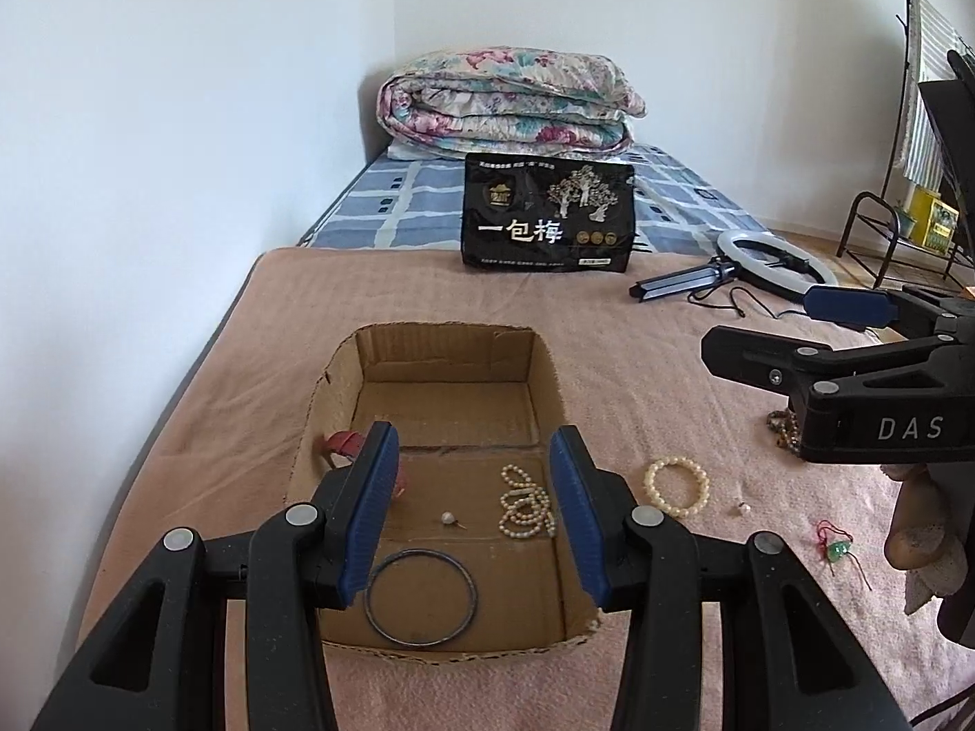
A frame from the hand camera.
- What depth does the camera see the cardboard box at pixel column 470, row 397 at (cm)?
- 37.2 cm
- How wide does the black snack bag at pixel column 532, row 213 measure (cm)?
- 14.9 cm
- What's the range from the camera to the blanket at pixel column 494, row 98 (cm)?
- 102.1 cm
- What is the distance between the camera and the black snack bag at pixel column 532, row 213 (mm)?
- 533 mm
